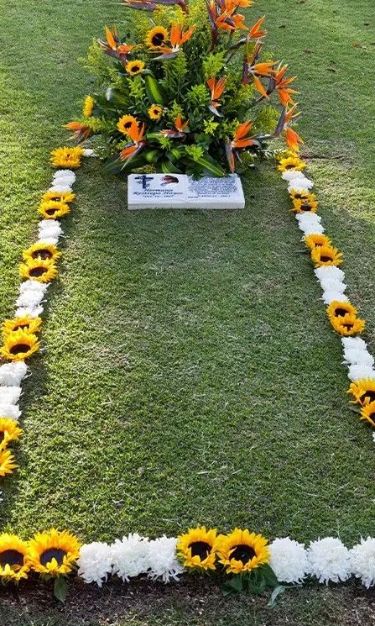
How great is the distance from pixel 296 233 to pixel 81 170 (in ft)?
4.05

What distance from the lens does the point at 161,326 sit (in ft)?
9.00

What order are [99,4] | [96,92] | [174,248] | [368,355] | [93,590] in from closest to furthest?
1. [93,590]
2. [368,355]
3. [174,248]
4. [96,92]
5. [99,4]

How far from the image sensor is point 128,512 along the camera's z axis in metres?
2.06

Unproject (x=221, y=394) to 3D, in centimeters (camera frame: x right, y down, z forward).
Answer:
(12, 29, 245)

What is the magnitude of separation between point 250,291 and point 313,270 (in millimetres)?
355

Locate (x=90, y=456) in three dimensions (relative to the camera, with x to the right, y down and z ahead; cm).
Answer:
(-31, 46, 222)

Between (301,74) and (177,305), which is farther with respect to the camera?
(301,74)

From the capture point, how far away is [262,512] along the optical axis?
2079mm

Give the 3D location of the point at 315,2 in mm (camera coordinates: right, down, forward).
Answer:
(1163, -2831, 6251)

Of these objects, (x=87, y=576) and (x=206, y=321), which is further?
(x=206, y=321)

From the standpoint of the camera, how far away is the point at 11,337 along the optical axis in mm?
2582

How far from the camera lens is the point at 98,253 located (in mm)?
3138

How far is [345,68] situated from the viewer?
504 cm

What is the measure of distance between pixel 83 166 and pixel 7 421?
1.90 m

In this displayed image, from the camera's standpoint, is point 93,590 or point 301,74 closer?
point 93,590

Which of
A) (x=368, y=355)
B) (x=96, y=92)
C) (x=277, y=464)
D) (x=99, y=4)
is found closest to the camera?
(x=277, y=464)

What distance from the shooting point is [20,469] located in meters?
2.18

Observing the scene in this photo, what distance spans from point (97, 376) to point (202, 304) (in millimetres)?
590

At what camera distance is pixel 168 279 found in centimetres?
299

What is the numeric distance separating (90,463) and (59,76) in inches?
129

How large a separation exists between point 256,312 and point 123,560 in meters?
1.24

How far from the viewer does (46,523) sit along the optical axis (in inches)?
80.1
